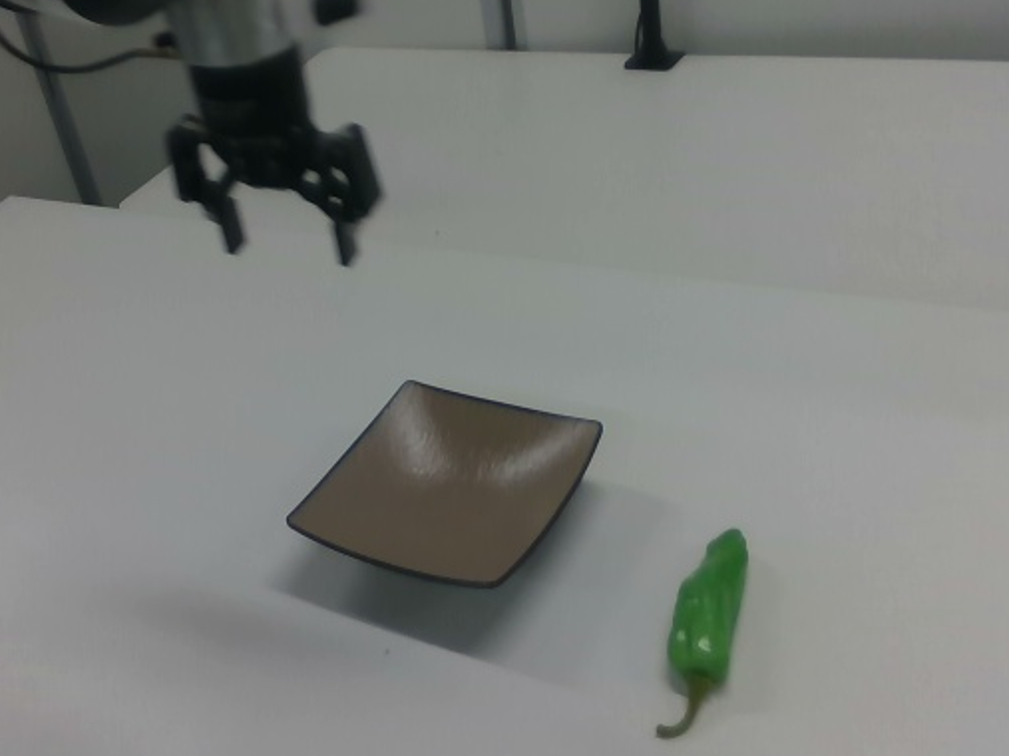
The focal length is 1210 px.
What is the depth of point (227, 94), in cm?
76.4
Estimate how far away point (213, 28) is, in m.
0.730
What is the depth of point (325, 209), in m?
0.826
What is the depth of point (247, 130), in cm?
77.7
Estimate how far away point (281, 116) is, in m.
0.779
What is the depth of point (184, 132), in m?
0.838
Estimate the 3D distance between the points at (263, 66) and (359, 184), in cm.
9.9
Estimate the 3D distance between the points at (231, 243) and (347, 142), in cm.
14.2
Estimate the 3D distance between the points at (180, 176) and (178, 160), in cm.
1.3
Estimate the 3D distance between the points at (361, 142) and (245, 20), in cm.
11.9
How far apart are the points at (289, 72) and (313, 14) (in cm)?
4.0
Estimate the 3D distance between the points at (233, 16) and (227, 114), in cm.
7.0
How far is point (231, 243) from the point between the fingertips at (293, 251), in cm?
4.6
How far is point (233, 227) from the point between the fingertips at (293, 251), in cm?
4.8
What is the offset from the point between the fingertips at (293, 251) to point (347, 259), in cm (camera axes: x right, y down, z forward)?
4.0, 0.7, -2.9
